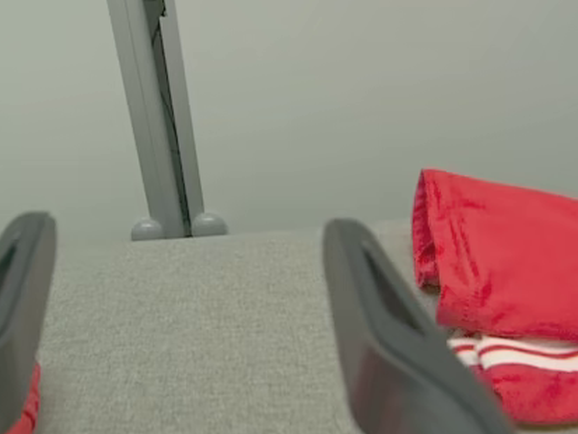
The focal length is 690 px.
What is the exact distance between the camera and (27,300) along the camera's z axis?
0.281 ft

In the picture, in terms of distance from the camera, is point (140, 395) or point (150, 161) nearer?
point (140, 395)

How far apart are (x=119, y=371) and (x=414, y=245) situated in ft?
0.62

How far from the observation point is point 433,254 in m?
0.40

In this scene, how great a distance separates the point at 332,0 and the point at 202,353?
43.9cm

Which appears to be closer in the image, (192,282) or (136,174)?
(192,282)

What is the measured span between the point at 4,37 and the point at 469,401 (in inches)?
27.82

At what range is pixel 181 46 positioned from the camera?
0.69 meters

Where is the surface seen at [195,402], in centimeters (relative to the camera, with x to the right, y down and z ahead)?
(-4.2, 8.2, 30.6)

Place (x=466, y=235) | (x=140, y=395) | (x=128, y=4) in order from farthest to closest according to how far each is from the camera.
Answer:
(x=128, y=4)
(x=466, y=235)
(x=140, y=395)

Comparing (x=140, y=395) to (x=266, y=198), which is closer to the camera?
(x=140, y=395)

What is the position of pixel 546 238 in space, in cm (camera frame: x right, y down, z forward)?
(12.7, 1.0, 36.5)

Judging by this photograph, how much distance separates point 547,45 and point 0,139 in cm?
56.9

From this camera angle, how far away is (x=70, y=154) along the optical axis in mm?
735

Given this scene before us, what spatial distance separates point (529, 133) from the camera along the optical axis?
73.1 centimetres

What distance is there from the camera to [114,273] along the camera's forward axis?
43.2cm

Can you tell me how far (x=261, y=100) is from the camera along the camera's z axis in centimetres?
71.5

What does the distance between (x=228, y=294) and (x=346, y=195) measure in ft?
1.27

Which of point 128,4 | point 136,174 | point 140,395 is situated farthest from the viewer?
point 136,174

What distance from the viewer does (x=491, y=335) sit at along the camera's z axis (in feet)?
1.04

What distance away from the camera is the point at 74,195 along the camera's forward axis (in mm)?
756

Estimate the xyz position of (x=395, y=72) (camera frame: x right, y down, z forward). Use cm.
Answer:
(10.4, -14.6, 70.3)

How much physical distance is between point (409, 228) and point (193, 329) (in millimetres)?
176
